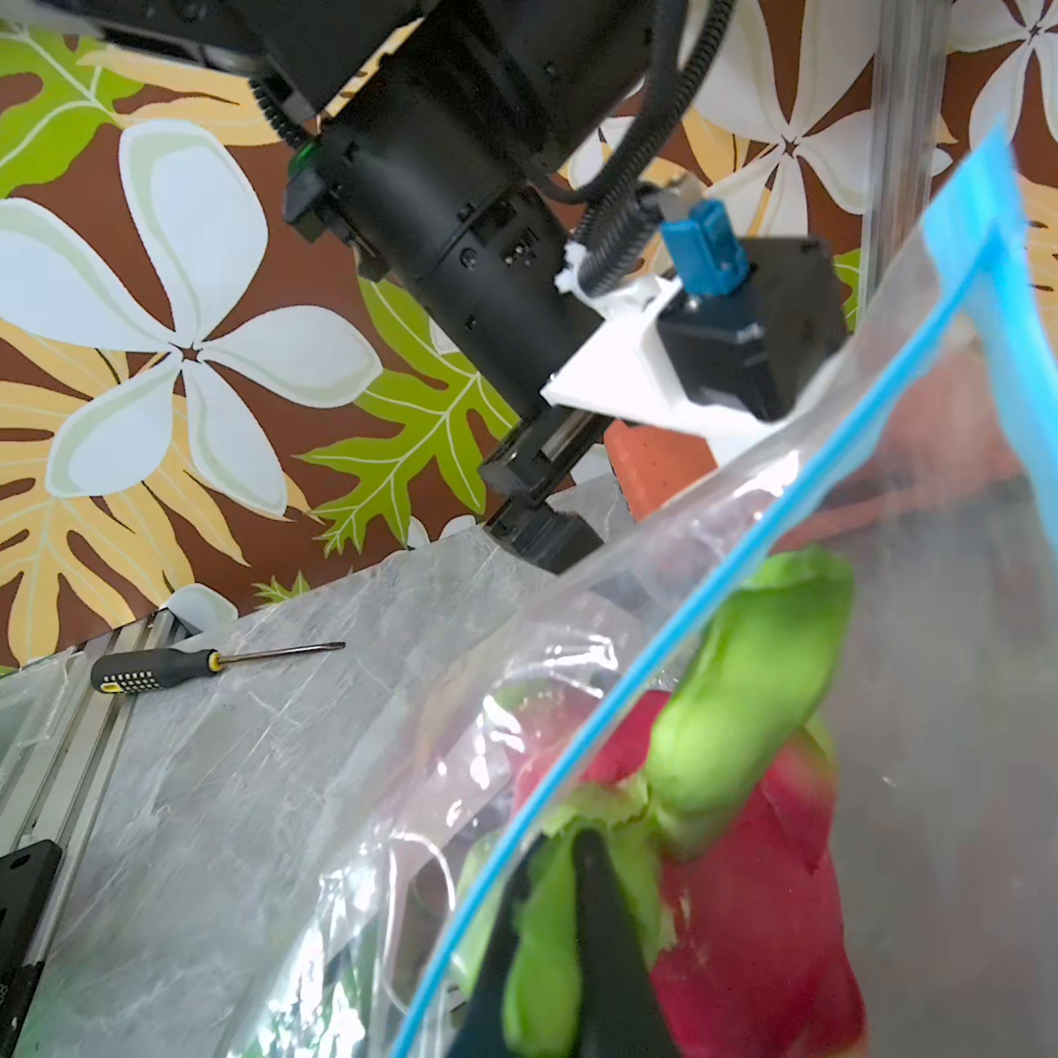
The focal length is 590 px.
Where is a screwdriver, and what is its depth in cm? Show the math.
Position in the image: (143, 670)
Endpoints: (90, 677), (345, 646)
Span in the image = √((345 − 90)² + (677 − 646)²) = 257 px
Physical span ≈ 19.3 cm
Distance = focal length × physical span ÷ span in the image = 590 × 19.3 ÷ 257 = 44.3 cm
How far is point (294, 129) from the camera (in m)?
0.20
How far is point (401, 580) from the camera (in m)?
0.49
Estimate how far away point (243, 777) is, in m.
0.37
